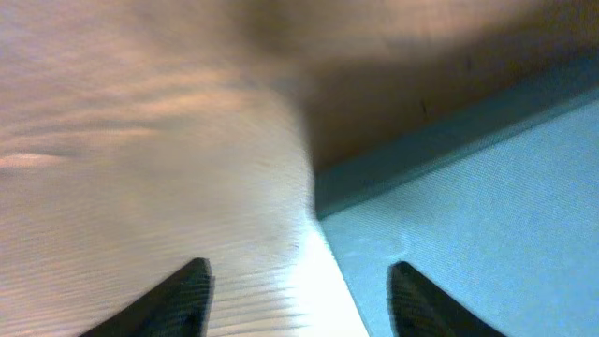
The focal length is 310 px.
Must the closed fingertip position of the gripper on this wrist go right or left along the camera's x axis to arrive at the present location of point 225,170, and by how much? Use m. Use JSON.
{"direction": "left", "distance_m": 0.054}

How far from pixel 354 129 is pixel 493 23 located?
4.32 inches

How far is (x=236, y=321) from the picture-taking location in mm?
239

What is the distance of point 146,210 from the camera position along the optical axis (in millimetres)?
227

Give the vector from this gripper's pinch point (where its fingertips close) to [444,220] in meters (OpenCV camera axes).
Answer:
(0.063, -0.011, 0.036)

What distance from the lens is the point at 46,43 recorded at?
209 millimetres

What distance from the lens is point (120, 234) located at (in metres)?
0.23

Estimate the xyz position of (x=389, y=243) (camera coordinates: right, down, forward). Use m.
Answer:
(0.039, 0.033, 0.134)

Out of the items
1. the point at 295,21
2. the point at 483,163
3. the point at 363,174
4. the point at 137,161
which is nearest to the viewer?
the point at 483,163

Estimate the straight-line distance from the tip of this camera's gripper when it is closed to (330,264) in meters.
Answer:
0.14

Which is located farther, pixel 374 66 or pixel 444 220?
pixel 374 66

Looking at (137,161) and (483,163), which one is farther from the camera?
(137,161)

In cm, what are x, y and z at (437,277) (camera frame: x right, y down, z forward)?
(6.1, 4.9, 13.6)

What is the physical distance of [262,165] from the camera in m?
0.22

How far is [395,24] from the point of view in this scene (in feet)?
0.64

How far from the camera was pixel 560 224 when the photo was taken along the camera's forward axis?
0.13 metres

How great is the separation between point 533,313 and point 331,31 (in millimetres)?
187

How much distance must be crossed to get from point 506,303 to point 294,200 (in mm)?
134

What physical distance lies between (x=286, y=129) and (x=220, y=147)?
4.9 centimetres

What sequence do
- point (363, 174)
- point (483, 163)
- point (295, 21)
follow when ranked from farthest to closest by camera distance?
1. point (295, 21)
2. point (363, 174)
3. point (483, 163)

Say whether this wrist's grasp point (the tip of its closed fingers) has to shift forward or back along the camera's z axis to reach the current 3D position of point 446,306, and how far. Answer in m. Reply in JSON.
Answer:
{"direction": "back", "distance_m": 0.030}

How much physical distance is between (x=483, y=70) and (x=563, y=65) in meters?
0.05

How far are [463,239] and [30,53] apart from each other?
294mm

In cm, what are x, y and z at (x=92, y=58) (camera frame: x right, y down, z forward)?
(-14.6, -7.7, 20.9)

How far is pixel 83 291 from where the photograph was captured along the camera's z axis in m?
0.24

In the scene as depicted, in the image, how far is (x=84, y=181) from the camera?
0.23m

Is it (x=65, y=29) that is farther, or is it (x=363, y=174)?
(x=65, y=29)
